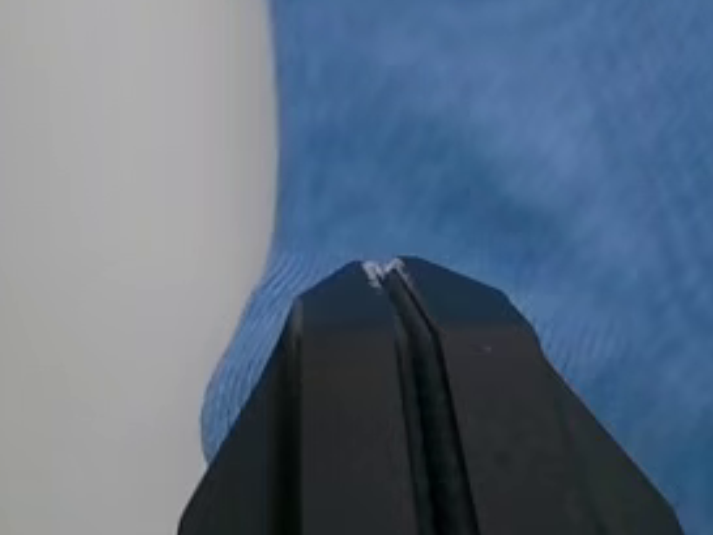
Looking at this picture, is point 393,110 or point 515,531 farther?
point 393,110

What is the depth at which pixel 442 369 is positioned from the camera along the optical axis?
0.072 meters

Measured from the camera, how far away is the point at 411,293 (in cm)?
8.7

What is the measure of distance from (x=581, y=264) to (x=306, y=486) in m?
0.066

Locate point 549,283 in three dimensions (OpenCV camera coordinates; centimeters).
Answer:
(2.2, 0.2, 12.1)

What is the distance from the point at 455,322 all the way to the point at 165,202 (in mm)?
63

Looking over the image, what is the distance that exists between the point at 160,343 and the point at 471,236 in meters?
0.039

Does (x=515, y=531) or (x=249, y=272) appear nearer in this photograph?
(x=515, y=531)

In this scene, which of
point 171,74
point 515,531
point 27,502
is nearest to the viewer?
point 515,531

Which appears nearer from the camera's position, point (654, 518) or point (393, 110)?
point (654, 518)

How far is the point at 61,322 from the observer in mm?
124

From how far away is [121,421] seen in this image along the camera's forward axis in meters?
0.118

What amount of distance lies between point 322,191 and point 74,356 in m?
0.036

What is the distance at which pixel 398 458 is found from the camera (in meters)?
0.066

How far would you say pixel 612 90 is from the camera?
13.4 centimetres

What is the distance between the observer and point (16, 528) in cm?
11.3

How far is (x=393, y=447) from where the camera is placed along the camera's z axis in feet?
0.217

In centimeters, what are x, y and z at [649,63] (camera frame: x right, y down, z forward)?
(3.8, -2.7, 13.4)

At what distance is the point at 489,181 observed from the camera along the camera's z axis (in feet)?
0.414

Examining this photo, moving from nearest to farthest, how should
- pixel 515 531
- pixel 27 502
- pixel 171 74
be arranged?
pixel 515 531 < pixel 27 502 < pixel 171 74

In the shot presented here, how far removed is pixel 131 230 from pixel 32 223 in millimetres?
14

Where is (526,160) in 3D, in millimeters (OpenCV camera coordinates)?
(21, -13, 127)
